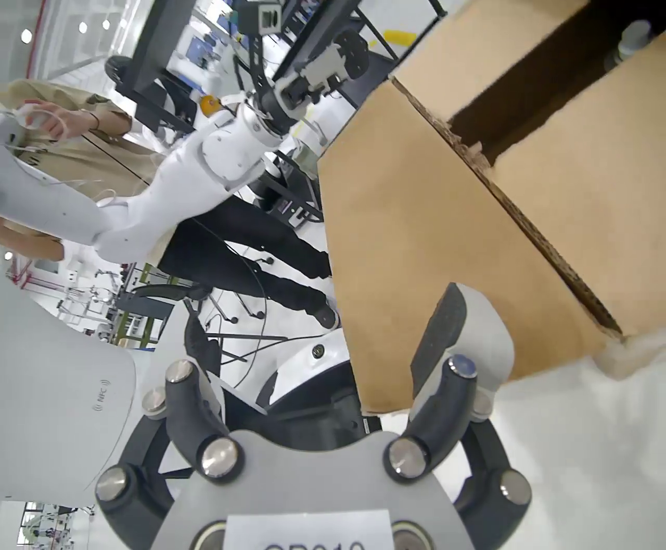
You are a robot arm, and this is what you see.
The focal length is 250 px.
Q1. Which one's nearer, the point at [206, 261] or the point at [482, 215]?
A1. point at [482, 215]

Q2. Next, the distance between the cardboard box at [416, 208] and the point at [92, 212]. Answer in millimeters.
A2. 611

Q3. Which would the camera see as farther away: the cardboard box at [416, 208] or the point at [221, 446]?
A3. cardboard box at [416, 208]

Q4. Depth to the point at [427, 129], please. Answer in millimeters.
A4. 191

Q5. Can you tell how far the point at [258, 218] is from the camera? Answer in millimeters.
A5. 917

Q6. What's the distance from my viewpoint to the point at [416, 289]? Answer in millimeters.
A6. 153

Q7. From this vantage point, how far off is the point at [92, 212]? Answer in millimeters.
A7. 475

